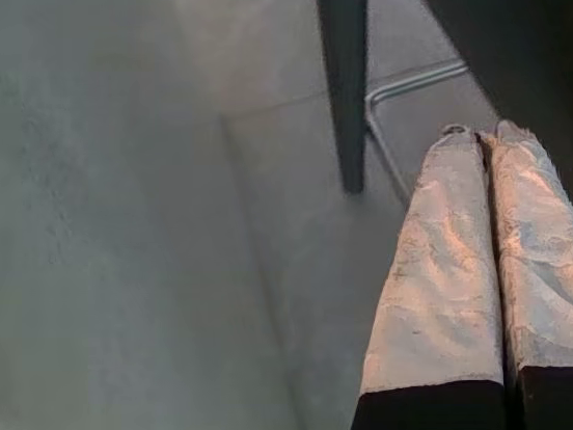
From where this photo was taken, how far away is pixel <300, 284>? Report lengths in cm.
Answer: Roughly 82.9 cm
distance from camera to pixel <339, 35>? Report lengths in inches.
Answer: Roughly 23.4 in
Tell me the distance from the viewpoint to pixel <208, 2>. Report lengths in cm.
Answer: Roughly 110.1 cm
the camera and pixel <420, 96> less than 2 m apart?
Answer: Yes
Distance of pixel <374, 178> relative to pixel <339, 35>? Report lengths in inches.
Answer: Roughly 12.7 in
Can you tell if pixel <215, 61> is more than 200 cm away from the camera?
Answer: No
